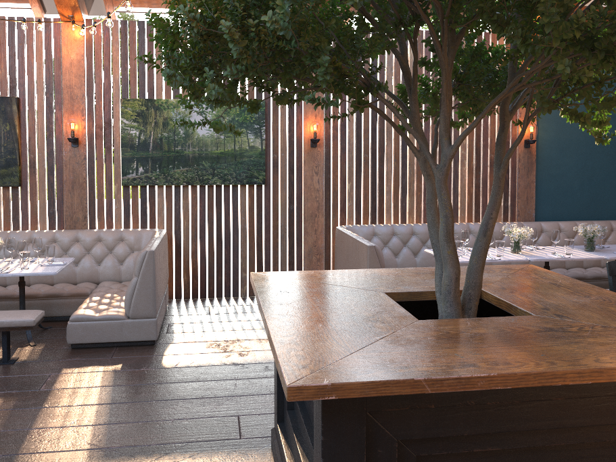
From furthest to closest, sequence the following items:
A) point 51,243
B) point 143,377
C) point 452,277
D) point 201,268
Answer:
1. point 201,268
2. point 51,243
3. point 143,377
4. point 452,277

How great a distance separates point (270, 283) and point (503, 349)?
142cm

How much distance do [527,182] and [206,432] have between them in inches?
216

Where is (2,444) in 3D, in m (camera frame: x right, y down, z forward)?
(-1.78, 1.24, 3.58)

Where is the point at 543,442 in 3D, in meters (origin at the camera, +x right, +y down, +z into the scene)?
(0.84, 0.75, 2.20)

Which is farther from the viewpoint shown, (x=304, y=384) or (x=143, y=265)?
(x=143, y=265)

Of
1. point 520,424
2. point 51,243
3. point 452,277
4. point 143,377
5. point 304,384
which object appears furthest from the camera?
point 51,243

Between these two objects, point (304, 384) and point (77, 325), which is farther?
point (77, 325)

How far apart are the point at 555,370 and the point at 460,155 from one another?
5795 millimetres

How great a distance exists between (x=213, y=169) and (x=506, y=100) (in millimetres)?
4624

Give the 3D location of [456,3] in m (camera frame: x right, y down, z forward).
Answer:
(0.54, -0.83, 2.13)

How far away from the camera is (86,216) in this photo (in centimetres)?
683

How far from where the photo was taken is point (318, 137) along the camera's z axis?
22.9 ft

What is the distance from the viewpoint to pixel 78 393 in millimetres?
4334

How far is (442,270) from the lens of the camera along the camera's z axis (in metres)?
2.83

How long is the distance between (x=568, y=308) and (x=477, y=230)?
15.6 feet

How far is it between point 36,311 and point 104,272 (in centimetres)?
160

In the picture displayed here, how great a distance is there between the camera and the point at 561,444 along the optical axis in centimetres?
221

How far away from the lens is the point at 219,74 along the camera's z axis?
99.6 inches

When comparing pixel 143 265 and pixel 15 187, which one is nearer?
pixel 143 265

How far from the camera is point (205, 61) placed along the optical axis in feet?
8.36

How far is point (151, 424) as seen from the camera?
3846 millimetres

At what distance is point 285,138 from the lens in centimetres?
708
